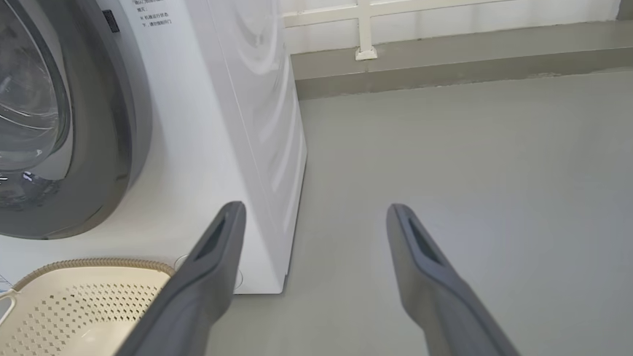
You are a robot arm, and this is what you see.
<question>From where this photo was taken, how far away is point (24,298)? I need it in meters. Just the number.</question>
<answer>0.520</answer>
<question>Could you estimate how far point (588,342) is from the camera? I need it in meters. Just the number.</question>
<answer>0.461</answer>
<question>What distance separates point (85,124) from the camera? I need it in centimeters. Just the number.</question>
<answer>33.5</answer>
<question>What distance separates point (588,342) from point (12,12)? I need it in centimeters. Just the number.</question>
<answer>75.1</answer>
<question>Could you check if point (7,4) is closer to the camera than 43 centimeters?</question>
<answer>yes</answer>
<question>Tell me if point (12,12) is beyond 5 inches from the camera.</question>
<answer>yes</answer>
